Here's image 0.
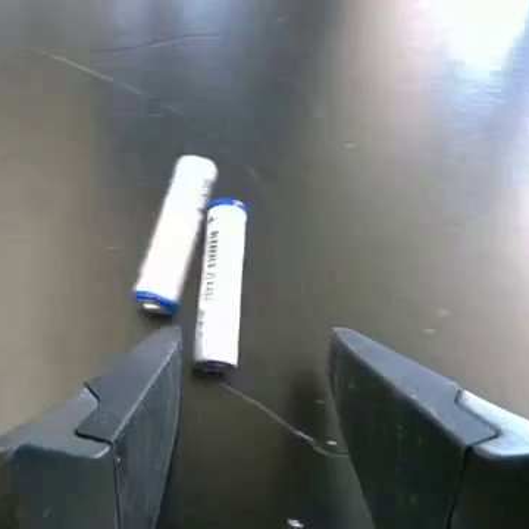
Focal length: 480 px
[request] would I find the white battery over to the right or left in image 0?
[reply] left
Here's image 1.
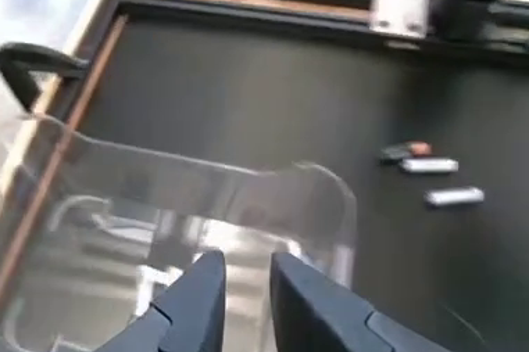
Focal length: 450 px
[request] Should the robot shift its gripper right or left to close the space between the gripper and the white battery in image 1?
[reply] right
